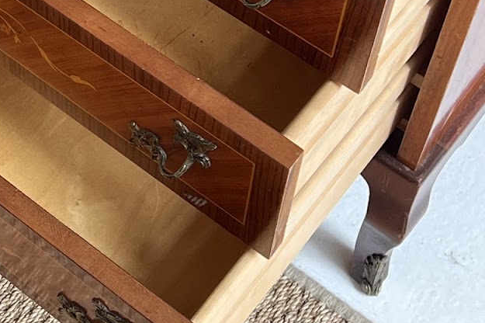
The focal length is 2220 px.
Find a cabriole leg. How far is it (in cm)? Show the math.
Location: (389, 216)
Edge pixels: (364, 291), (404, 166)
Size in pixels = √((404 − 364)² + (291 − 166)²) = 131 px
True size ≈ 12.0 cm
Distance = focal length × true size ÷ size in pixels = 2220 × 12.0 ÷ 131 = 203.4 cm
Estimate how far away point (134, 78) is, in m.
1.728
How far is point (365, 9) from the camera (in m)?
1.619
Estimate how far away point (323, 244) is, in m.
2.135
